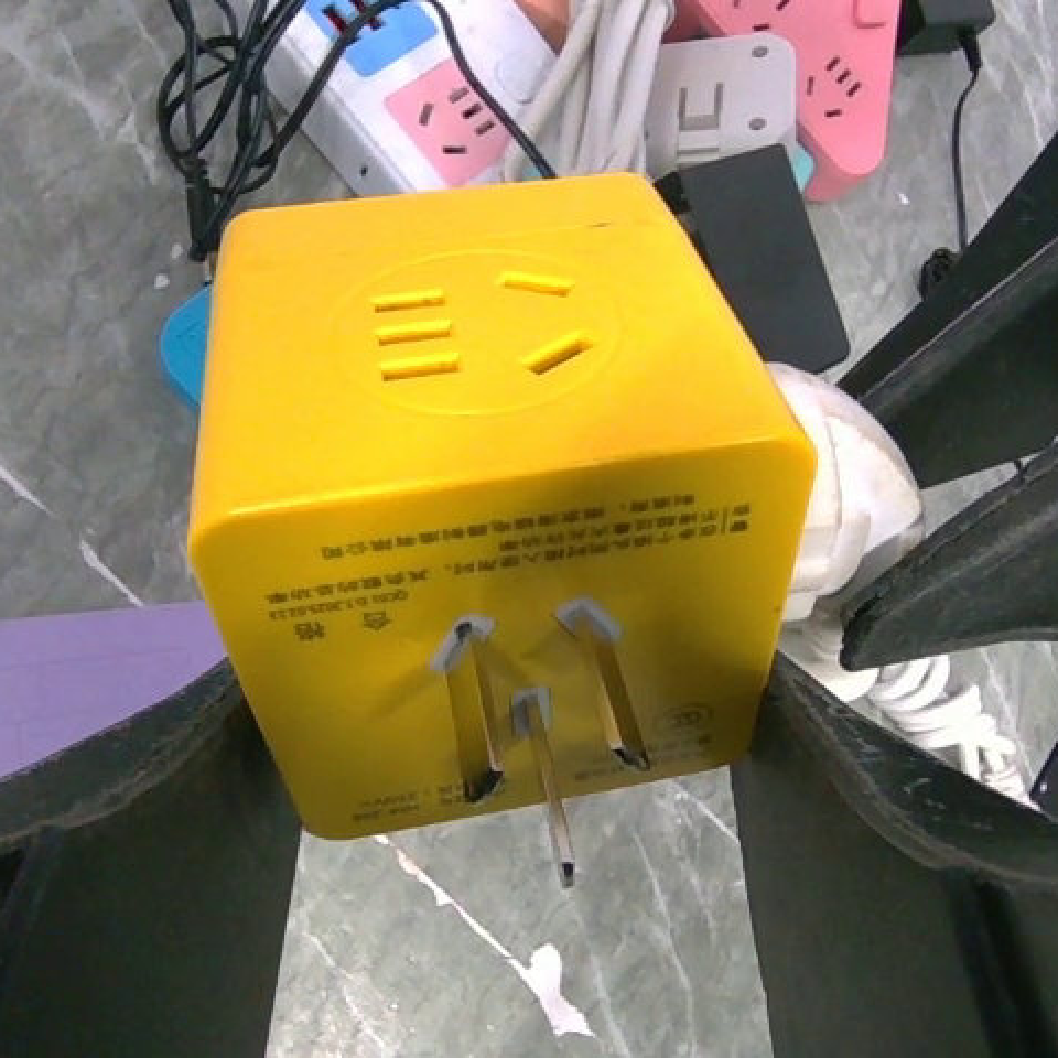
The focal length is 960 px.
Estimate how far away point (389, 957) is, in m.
0.278
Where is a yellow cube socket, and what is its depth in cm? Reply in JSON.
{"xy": [508, 457], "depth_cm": 8.5}
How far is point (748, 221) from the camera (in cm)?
28.8
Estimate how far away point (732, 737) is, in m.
0.123
